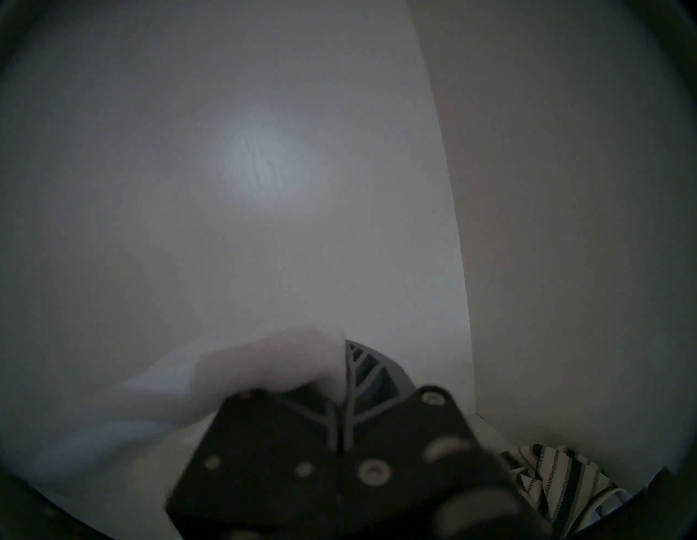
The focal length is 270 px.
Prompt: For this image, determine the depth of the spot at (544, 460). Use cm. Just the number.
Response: 26.2

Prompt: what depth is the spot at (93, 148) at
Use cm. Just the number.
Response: 27.7

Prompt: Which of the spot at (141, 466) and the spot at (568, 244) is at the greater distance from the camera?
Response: spot at (141, 466)

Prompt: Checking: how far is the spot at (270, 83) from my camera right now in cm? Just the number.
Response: 33.3

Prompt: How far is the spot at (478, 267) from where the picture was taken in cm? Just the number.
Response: 41.0

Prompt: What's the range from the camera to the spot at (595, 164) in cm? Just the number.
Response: 21.1

